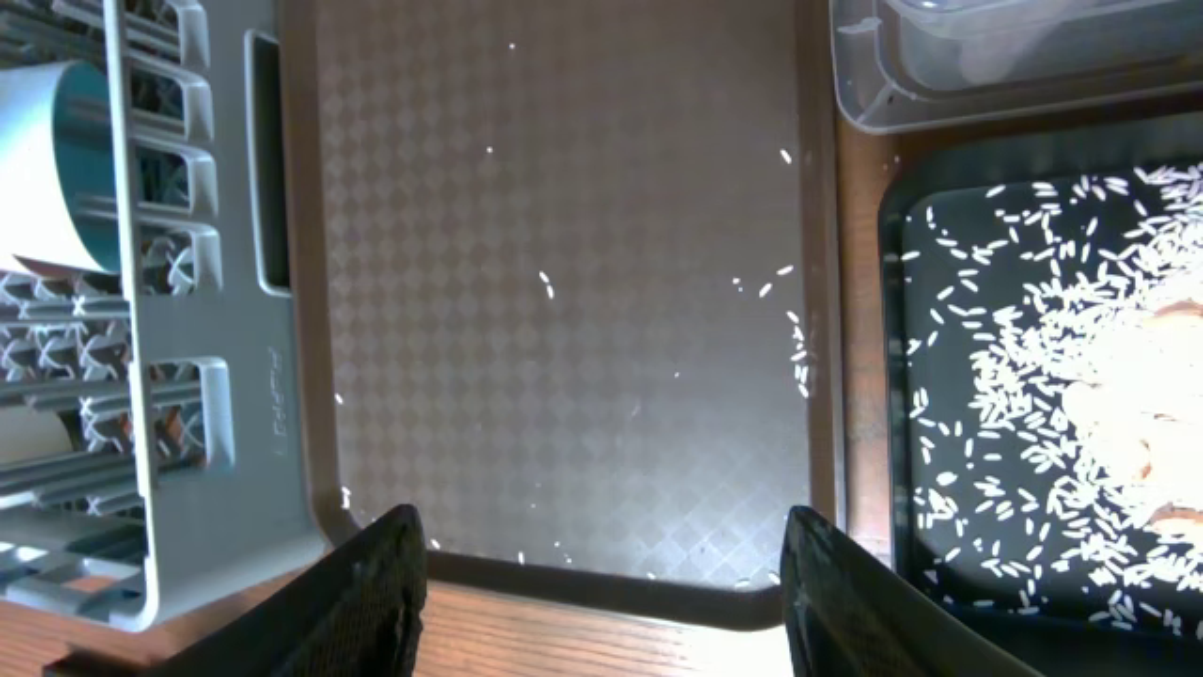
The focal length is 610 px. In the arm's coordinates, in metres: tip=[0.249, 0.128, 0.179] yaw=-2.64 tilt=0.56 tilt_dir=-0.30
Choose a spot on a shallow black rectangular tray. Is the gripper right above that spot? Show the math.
Shallow black rectangular tray: pixel (1055, 157)
Going straight down, the gripper lands at: (768, 403)
Gap right in the image ≈ 0.102 m
Gap up in the image ≈ 0.097 m
Image right, in the arm's axes = (cos(yaw), sin(yaw)) = (cos(-2.64), sin(-2.64)) = (-0.877, -0.481)
Image up, in the arm's axes = (-sin(yaw), cos(yaw)) = (0.481, -0.877)
Move = gap right × image right + gap up × image up = 0.102 × (-0.877, -0.481) + 0.097 × (0.481, -0.877) = (-0.043, -0.134) m
Target = tip + move = (0.249, 0.128) + (-0.043, -0.134) = (0.206, -0.006) m
Distance to move = √((-0.043)² + (-0.134)²) = 0.141 m
Lined up (within 0.02 m)? 0.141 ≥ 0.02, so no
